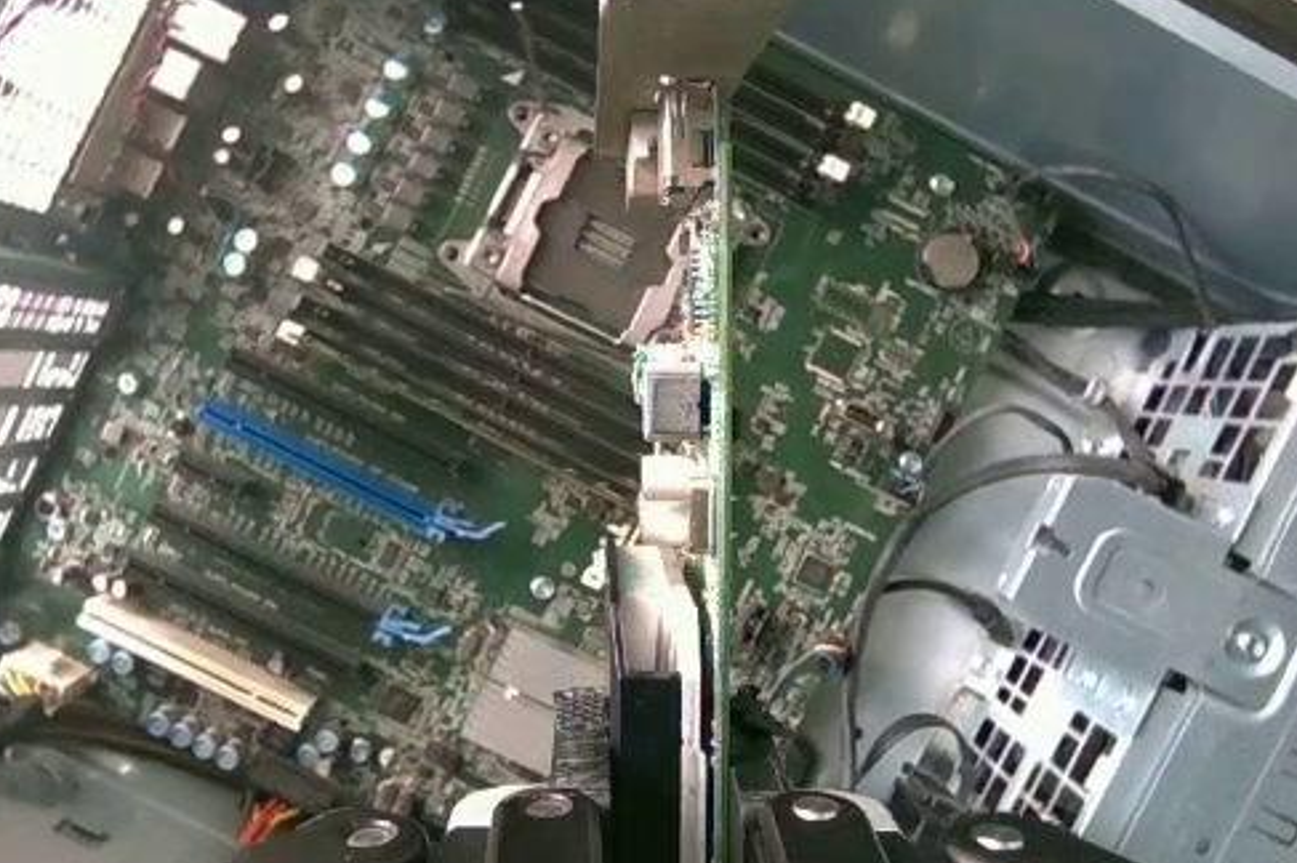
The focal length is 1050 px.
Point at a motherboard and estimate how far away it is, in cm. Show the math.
Pixel: (334, 499)
Endpoints: (121, 214), (877, 572)
Size in pixels = √((877 - 121)² + (572 - 214)²) = 836 px
True size ≈ 29.6 cm
Depth = focal length × true size / size in pixels = 1050 × 29.6 / 836 = 37.2 cm
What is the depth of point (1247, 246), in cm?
34.4
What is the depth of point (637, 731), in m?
0.12
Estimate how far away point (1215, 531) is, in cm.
31.3
